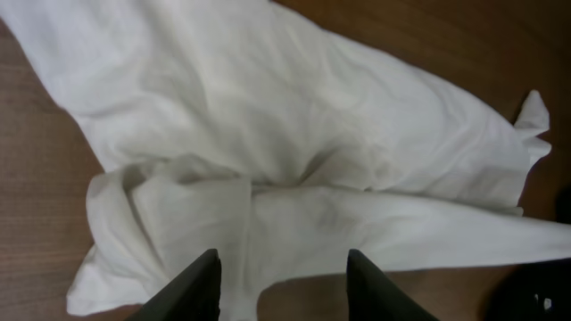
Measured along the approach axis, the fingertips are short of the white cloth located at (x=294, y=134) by 15.6 cm.
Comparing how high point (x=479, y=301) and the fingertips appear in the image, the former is lower.
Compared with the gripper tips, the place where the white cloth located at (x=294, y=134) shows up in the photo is higher.
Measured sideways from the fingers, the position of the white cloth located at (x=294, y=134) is 0.8 cm right.
